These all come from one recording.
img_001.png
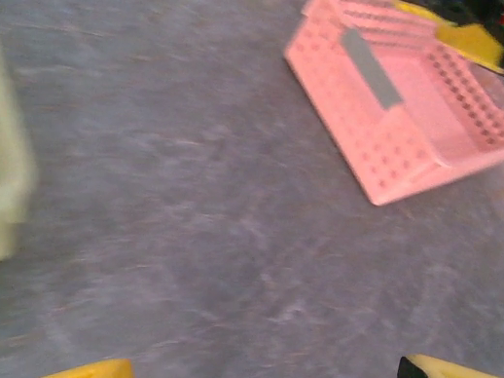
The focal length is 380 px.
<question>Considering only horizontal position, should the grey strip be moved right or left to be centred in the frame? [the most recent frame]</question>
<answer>Left.</answer>
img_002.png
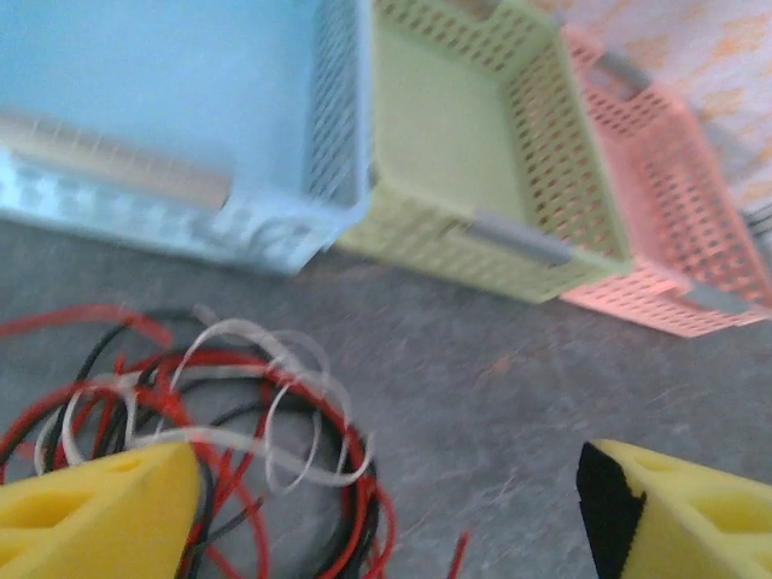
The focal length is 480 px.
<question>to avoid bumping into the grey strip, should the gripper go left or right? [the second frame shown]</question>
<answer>Left.</answer>
